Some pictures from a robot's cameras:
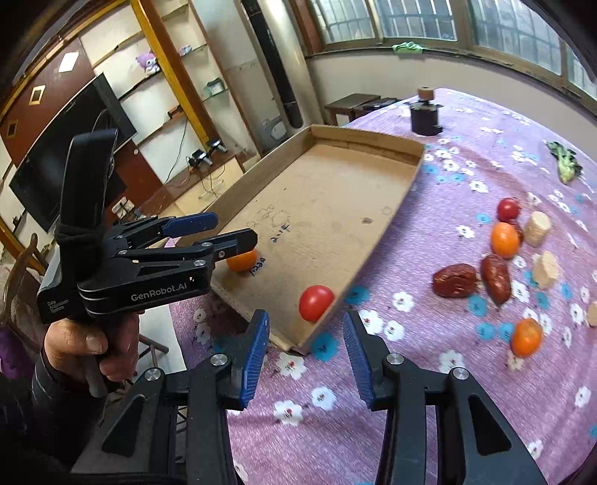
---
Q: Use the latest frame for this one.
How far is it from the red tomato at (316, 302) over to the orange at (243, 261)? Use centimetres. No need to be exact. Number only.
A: 10
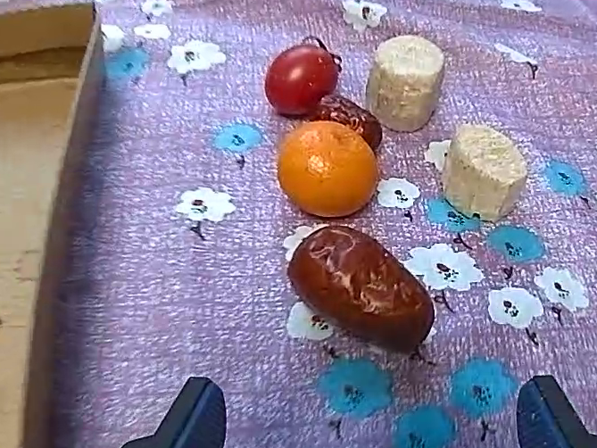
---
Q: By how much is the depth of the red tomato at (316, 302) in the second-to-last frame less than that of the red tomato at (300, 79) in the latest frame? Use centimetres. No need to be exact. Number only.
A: 4
